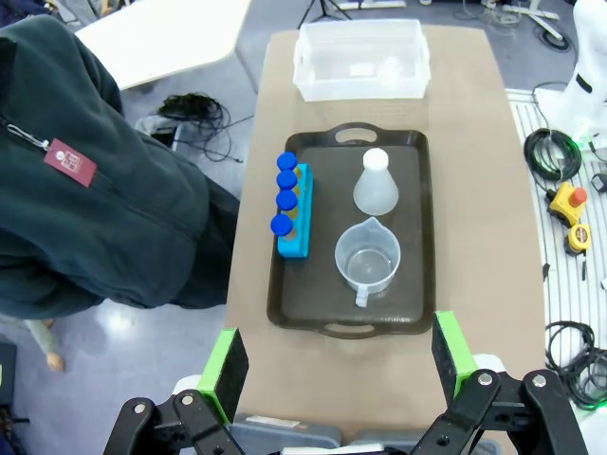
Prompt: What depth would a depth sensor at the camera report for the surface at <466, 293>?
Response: 21.9 inches.

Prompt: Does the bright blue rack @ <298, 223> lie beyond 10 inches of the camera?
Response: Yes.

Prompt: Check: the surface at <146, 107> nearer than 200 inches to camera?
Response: Yes.

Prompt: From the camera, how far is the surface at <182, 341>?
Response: 61.7 inches.

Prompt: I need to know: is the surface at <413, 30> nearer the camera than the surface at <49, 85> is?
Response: No.

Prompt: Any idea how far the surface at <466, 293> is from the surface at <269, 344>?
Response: 14.2 inches.

